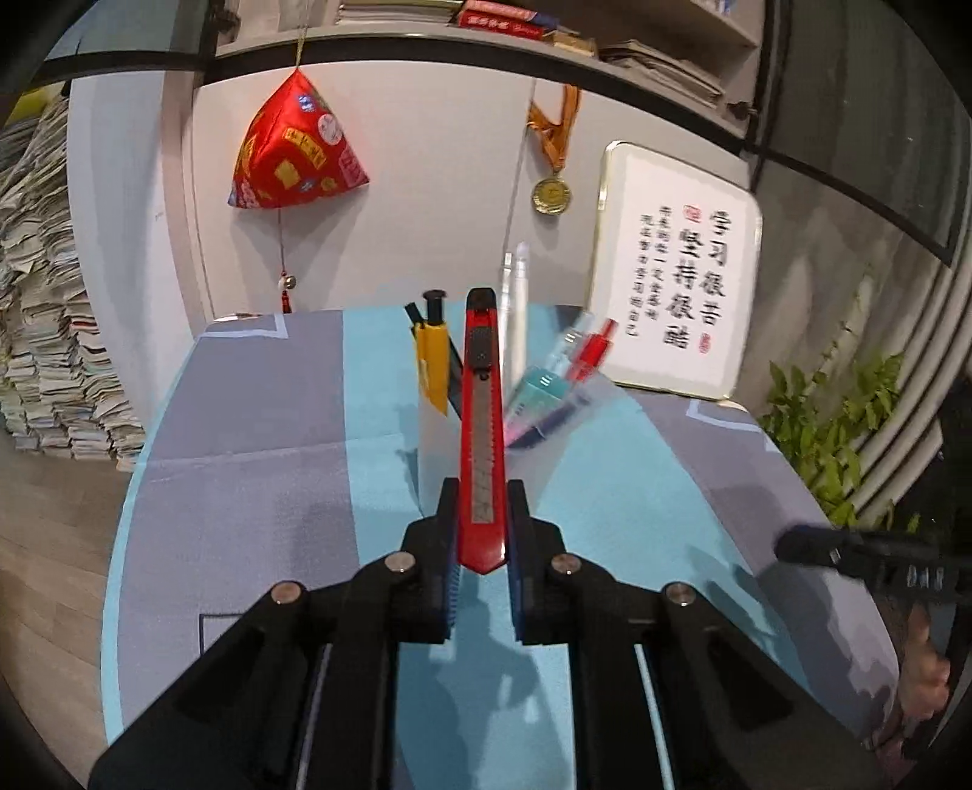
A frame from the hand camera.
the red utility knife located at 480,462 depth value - 4.6 in
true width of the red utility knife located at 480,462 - 0.5 in
